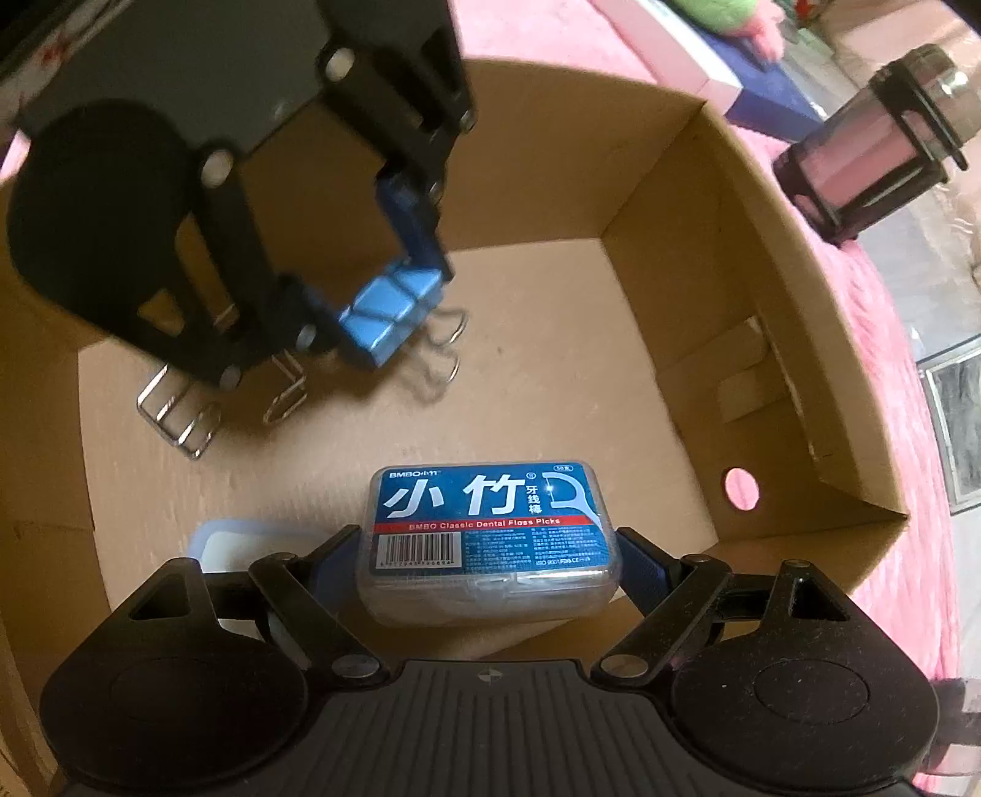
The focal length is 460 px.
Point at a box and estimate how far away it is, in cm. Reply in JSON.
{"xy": [659, 333], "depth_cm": 22.7}
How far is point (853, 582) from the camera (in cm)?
10.8
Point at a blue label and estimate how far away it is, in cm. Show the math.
Position in the image: (522, 515)
Endpoints: (375, 523), (599, 515)
Apparent span = √((599 − 375)² + (523 − 515)²) = 224 px
Actual span ≈ 6.2 cm
Distance from the camera = focal length × actual span / apparent span = 460 × 6.2 / 224 = 12.7 cm
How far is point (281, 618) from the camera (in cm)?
6.8
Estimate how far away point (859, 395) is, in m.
0.12
